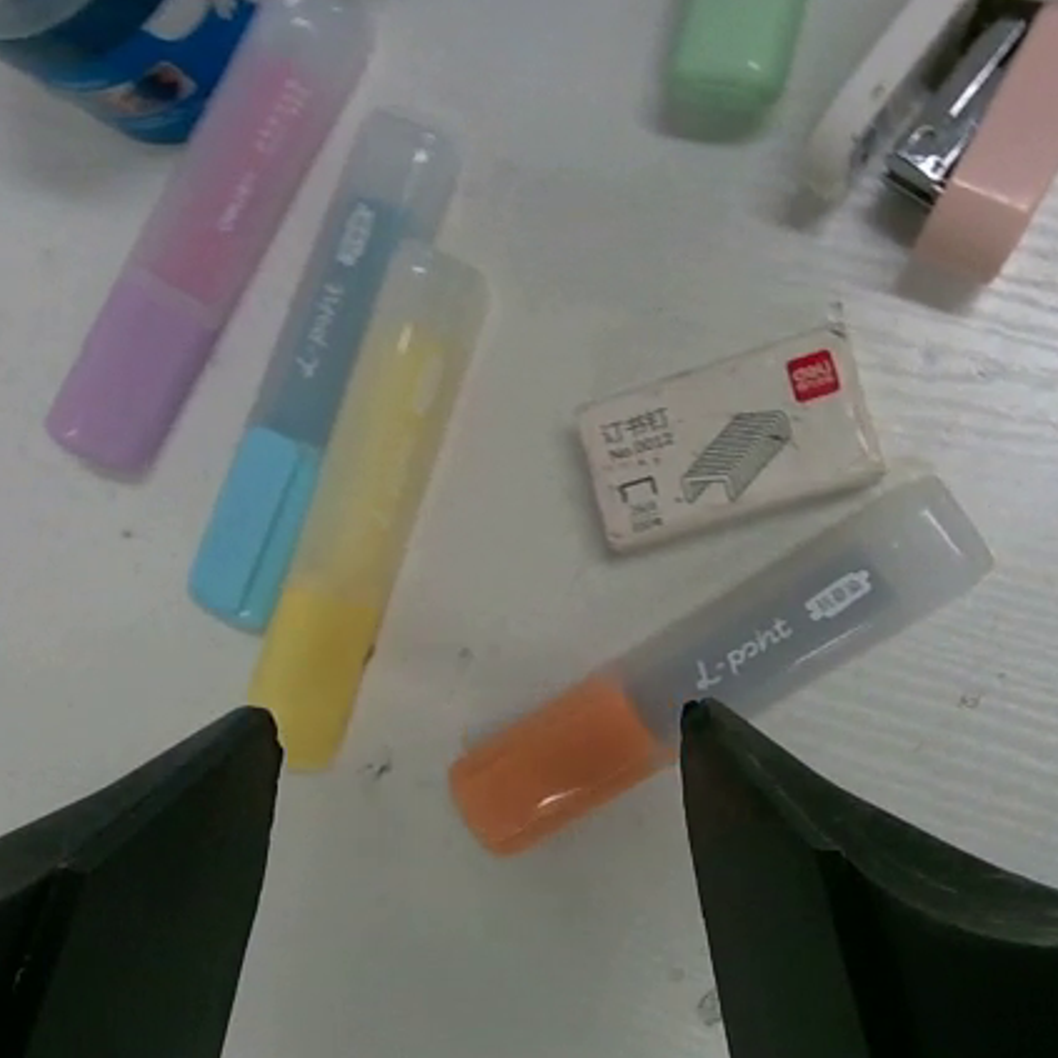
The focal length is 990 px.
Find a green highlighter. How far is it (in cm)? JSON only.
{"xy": [739, 31], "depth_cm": 18.7}
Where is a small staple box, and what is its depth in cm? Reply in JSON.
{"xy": [744, 436], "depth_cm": 19.3}
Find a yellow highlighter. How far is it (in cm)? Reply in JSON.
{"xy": [416, 351], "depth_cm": 20.8}
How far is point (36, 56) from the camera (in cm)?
19.9
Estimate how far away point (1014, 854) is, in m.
0.195
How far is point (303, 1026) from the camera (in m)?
0.240
